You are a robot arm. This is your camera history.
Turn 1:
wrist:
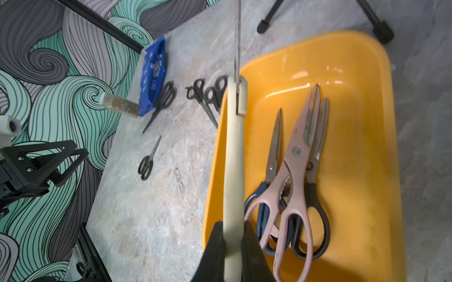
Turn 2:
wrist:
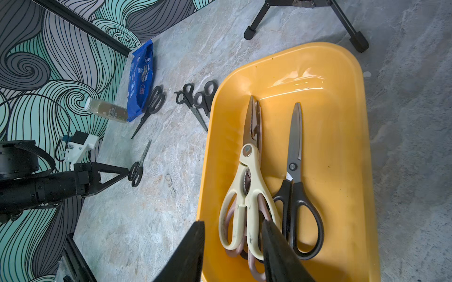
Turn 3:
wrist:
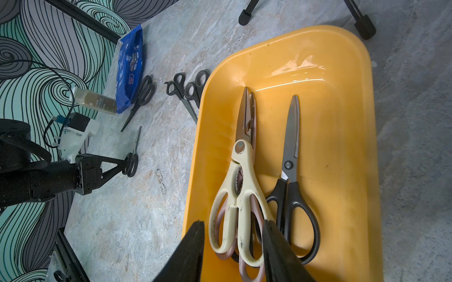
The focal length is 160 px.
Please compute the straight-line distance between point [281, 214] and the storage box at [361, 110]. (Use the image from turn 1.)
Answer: 13.3cm.
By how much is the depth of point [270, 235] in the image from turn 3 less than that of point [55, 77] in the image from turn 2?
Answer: 48.1cm.
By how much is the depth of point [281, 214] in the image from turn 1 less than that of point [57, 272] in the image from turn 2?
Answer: 39.2cm.
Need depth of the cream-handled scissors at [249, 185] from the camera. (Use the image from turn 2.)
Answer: 20.0cm.
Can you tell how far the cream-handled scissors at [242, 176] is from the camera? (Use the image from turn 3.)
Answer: 18.7cm.
